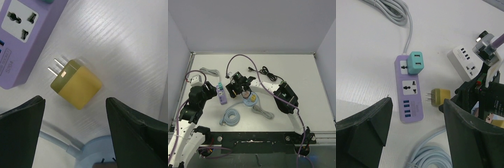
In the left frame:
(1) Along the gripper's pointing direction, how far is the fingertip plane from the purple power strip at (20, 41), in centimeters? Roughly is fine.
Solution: 5 cm
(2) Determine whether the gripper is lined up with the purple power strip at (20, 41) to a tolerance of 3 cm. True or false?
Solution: false
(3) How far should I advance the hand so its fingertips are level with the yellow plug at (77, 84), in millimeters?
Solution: 12 mm
